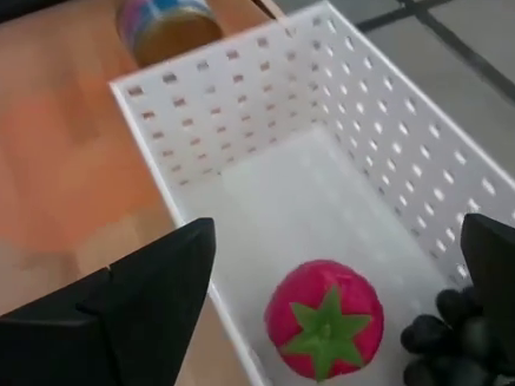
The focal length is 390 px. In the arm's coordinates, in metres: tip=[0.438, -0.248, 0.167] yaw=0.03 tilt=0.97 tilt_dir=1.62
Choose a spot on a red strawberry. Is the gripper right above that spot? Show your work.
Red strawberry: pixel (325, 314)
Where the gripper would land: (338, 321)
Offset right in the image: about -0.006 m
Offset up in the image: about 0.003 m
Image right, in the arm's axes = (cos(yaw), sin(yaw)) = (cos(0.03), sin(0.03)) = (1.000, 0.030)
Image up, in the arm's axes = (-sin(yaw), cos(yaw)) = (-0.030, 1.000)
Move = offset right * image right + offset up * image up = -0.006 * (1.000, 0.030) + 0.003 * (-0.030, 1.000) = (-0.006, 0.003) m
Target = tip + move = (0.438, -0.248) + (-0.006, 0.003) = (0.432, -0.245) m
Distance to move = sqrt((-0.006)^2 + 0.003^2) = 0.007 m
Lined up (within 0.02 m)? 0.007 < 0.02, so yes
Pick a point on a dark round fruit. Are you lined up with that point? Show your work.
Dark round fruit: pixel (453, 306)
Where the gripper would land: (338, 321)
Offset right in the image: about 0.064 m
Offset up in the image: about 0.013 m
Image right, in the arm's axes = (cos(yaw), sin(yaw)) = (cos(0.03), sin(0.03)) = (1.000, 0.030)
Image up, in the arm's axes = (-sin(yaw), cos(yaw)) = (-0.030, 1.000)
Move = offset right * image right + offset up * image up = 0.064 * (1.000, 0.030) + 0.013 * (-0.030, 1.000) = (0.064, 0.015) m
Target = tip + move = (0.438, -0.248) + (0.064, 0.015) = (0.502, -0.233) m
Distance to move = sqrt(0.064^2 + 0.015^2) = 0.066 m
Lined up (within 0.02 m)? 0.066 >= 0.02, so no
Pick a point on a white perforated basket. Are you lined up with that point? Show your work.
White perforated basket: pixel (302, 146)
Where the gripper would land: (338, 321)
Offset right in the image: about -0.023 m
Offset up in the image: about 0.157 m
Image right, in the arm's axes = (cos(yaw), sin(yaw)) = (cos(0.03), sin(0.03)) = (1.000, 0.030)
Image up, in the arm's axes = (-sin(yaw), cos(yaw)) = (-0.030, 1.000)
Move = offset right * image right + offset up * image up = -0.023 * (1.000, 0.030) + 0.157 * (-0.030, 1.000) = (-0.028, 0.156) m
Target = tip + move = (0.438, -0.248) + (-0.028, 0.156) = (0.410, -0.092) m
Distance to move = sqrt((-0.028)^2 + 0.156^2) = 0.158 m
Lined up (within 0.02 m)? 0.158 >= 0.02, so no
